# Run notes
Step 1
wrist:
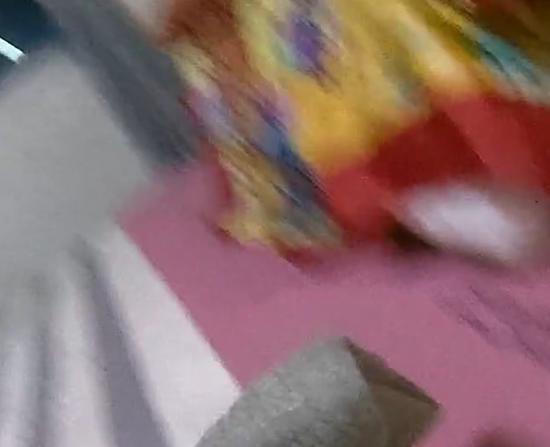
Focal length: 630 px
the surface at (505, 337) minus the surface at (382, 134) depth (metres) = -0.062
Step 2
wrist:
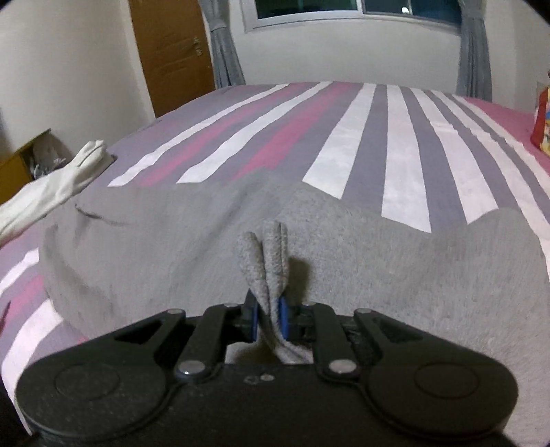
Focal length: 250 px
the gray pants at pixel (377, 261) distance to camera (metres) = 0.204
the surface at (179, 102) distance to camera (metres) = 2.128
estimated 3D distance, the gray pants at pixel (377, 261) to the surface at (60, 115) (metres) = 2.357
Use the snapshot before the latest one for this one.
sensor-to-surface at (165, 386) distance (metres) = 0.507
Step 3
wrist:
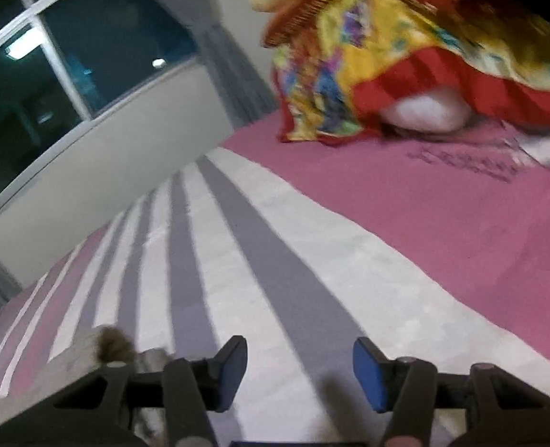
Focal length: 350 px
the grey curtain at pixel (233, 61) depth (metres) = 1.868
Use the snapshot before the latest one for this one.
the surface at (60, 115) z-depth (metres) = 1.413
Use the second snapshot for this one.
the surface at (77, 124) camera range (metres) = 1.578
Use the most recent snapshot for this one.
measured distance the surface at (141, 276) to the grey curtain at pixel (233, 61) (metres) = 1.658
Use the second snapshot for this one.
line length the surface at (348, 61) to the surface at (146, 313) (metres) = 1.966
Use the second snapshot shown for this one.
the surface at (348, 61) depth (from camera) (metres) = 1.494
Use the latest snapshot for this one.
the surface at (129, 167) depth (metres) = 1.955
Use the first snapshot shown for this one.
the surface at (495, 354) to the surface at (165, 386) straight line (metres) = 0.284
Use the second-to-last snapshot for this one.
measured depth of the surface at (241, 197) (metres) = 0.296
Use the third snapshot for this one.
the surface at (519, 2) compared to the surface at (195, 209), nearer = surface at (519, 2)
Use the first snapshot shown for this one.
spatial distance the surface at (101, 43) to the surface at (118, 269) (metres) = 1.110
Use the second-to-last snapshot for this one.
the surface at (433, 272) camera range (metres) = 0.185
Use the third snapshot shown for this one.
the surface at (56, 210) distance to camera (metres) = 1.866
